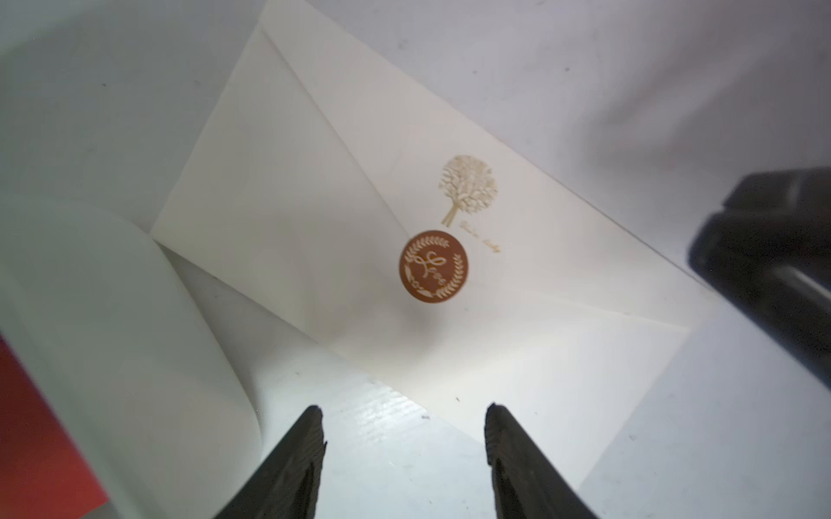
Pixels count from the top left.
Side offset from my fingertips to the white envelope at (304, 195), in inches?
The left/right gap between the gripper fingers and the white envelope at (304, 195) measures 1.8 inches left.
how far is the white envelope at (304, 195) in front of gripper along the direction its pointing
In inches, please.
The along-axis distance from the fingertips to the white envelope at (304, 195) works out to 2.3 inches.
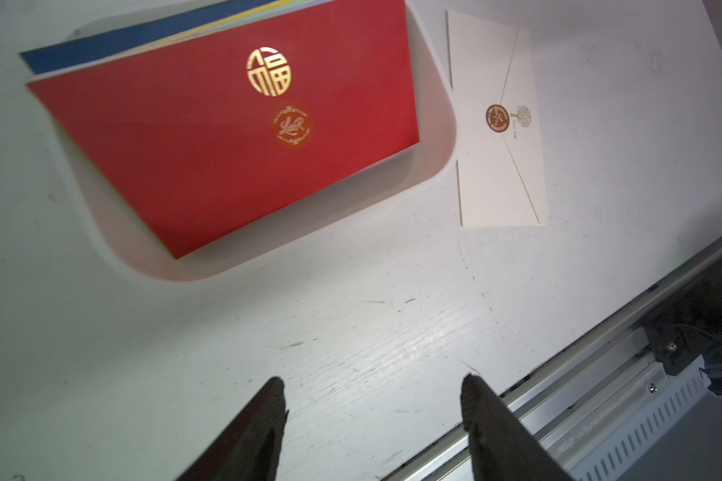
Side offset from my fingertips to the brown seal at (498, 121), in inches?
The left/right gap between the gripper fingers and the brown seal at (498, 121) measures 5.1 inches right.
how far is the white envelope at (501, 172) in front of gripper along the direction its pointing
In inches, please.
The along-axis distance from the fingertips to the white envelope at (501, 172) works out to 8.8 inches.
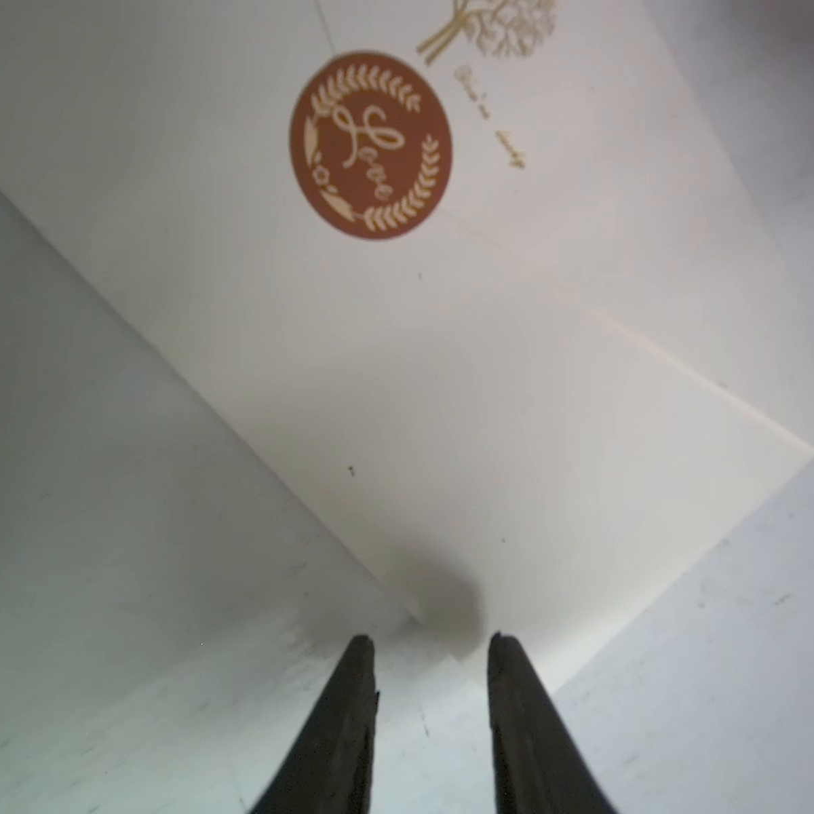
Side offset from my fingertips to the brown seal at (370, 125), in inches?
The left/right gap between the gripper fingers and the brown seal at (370, 125) measures 0.5 inches left.
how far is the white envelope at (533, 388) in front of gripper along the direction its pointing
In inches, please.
The along-axis distance from the fingertips to the white envelope at (533, 388) works out to 1.0 inches.
